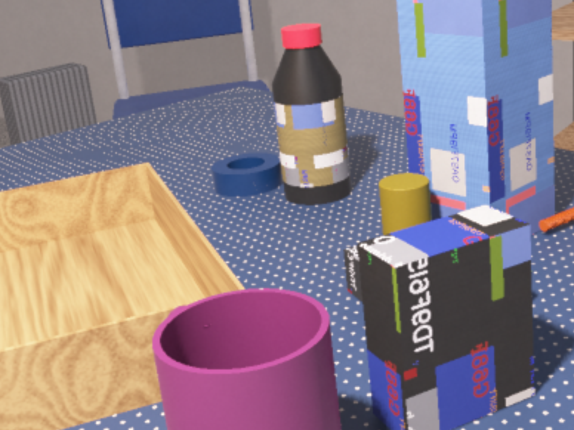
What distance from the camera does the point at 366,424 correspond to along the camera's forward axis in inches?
16.26

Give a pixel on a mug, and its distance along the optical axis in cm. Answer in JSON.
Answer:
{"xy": [252, 418], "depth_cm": 32.3}

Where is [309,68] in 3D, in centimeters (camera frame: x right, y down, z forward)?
(1.7, -10.8, 66.4)

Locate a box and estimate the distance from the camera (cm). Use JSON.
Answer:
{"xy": [448, 321], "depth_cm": 38.3}

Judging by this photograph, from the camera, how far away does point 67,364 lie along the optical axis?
430mm

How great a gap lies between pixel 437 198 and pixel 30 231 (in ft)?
0.98

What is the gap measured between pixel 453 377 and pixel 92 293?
0.27 m

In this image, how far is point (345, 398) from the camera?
436mm

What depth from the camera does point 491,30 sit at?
20.55 inches

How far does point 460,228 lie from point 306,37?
309mm

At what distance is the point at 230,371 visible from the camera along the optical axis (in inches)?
12.51

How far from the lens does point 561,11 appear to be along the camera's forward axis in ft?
5.32

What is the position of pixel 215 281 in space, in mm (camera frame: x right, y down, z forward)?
(-40, 37, 509)

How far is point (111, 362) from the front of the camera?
437mm

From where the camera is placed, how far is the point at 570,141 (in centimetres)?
167.3
